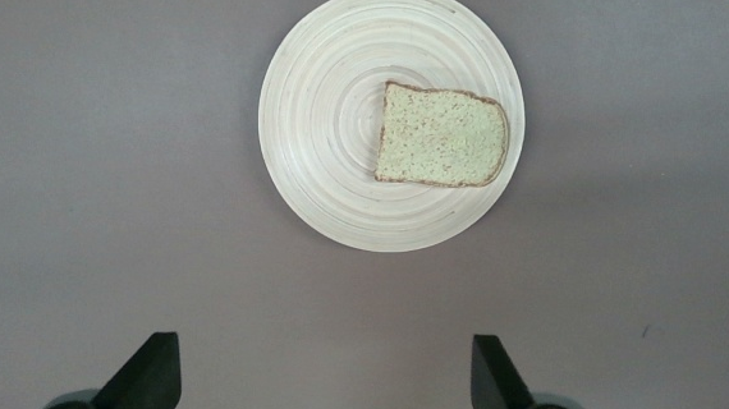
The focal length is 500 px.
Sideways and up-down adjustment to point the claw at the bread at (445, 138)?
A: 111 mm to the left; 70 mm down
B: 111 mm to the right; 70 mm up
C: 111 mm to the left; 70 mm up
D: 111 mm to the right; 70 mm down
B
